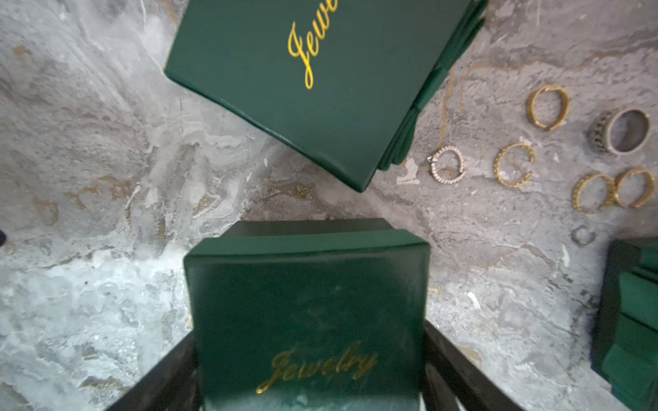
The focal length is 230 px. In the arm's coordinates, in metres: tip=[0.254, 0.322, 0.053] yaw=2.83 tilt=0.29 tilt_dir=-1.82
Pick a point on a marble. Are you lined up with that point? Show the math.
Marble: pixel (133, 169)
Spot straight below the gripper: (318, 282)
Error right in the image ≈ -0.099 m
Error up in the image ≈ 0.060 m
Image right, in the arm's axes = (cos(yaw), sin(yaw)) = (cos(2.83), sin(2.83)) = (-0.952, 0.307)
Image up, in the arm's axes = (-sin(yaw), cos(yaw)) = (-0.307, -0.952)
Move = error right × image right + error up × image up = -0.099 × (-0.952, 0.307) + 0.060 × (-0.307, -0.952) = (0.076, -0.088) m
Target = tip + move = (0.254, 0.322) + (0.076, -0.088) = (0.330, 0.234) m
Distance to move = √(0.076² + (-0.088)²) = 0.116 m
Lined up (within 0.02 m)? 0.116 ≥ 0.02, so no
